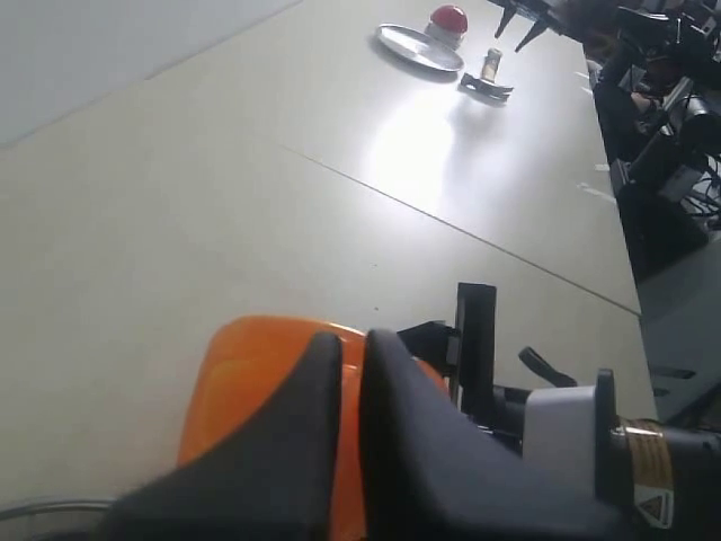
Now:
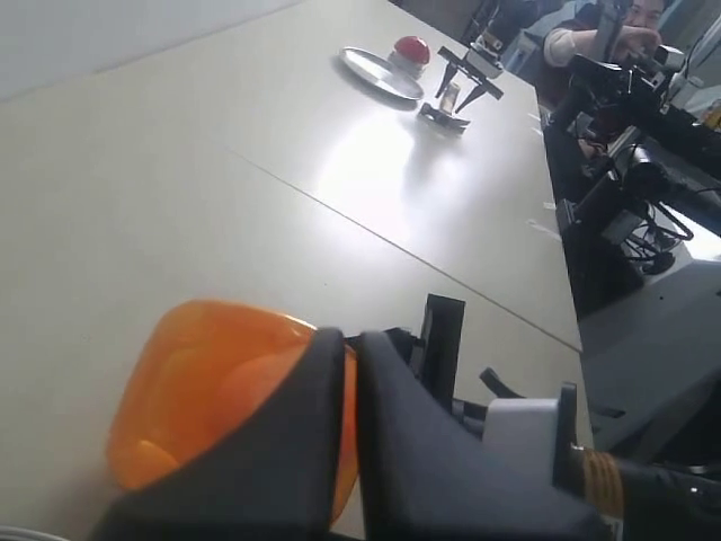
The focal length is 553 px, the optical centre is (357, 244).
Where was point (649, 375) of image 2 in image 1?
[719, 333]
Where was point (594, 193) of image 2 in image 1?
[648, 150]
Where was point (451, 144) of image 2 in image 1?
[495, 113]
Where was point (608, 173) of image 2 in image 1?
[663, 128]
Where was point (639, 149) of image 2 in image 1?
[694, 100]
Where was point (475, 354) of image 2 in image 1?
[529, 324]
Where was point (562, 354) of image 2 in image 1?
[620, 319]
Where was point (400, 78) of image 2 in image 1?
[438, 50]
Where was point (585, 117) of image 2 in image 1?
[637, 70]
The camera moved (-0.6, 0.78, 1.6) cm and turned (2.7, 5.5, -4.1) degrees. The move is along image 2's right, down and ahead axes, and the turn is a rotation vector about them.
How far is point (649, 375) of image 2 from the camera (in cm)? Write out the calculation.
Same point in image 1: (719, 333)
Lens distortion: small
With the camera's turn undone = (719, 333) rotated by (-2.7, -5.5, 4.1) degrees = (643, 377)
Disparity in x = 643 - 649 = -6 px, too small to triangulate
Estimated depth ~ 108.2 cm
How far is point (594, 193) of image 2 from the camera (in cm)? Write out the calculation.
Same point in image 1: (648, 150)
Lens distortion: small
With the camera's turn undone = (648, 150) rotated by (-2.7, -5.5, 4.1) degrees = (587, 198)
Disparity in x = 587 - 594 = -7 px, too small to triangulate
Estimated depth ~ 87.0 cm
